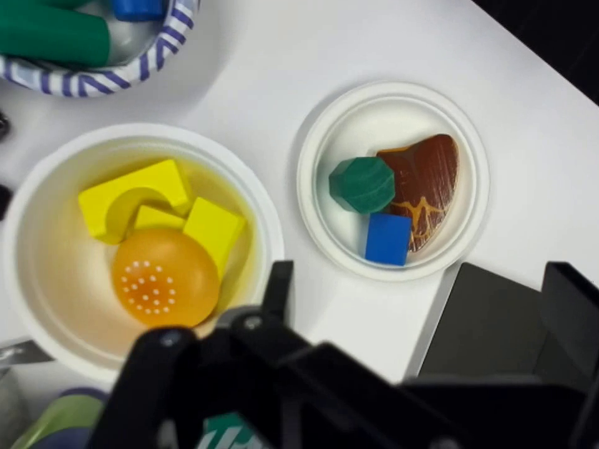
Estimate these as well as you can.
estimated 3D distance, the surface at (151, 350) to the surface at (384, 101) (cm):
27
depth to the surface at (65, 299) (cm):
27
the white plate at (309, 178) range from camera (cm):
32
point-to-point distance the white plate at (309, 178)–the green block at (362, 184) (cm):
4
